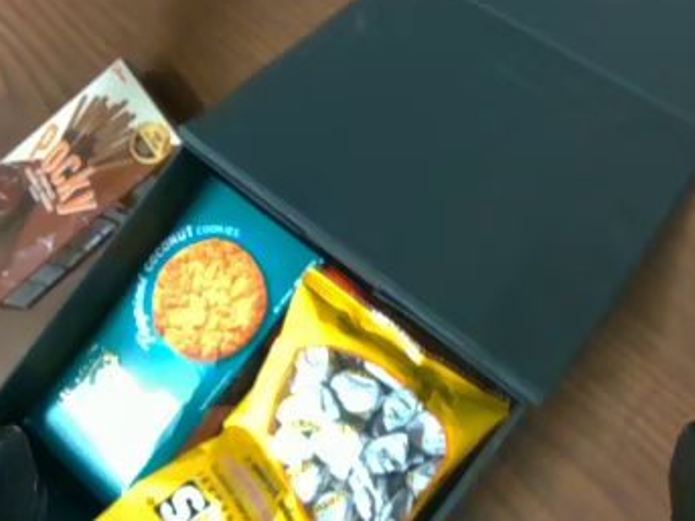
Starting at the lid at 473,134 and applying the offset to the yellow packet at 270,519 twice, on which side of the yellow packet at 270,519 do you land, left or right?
left
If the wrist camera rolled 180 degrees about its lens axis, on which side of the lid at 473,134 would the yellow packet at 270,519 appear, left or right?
right
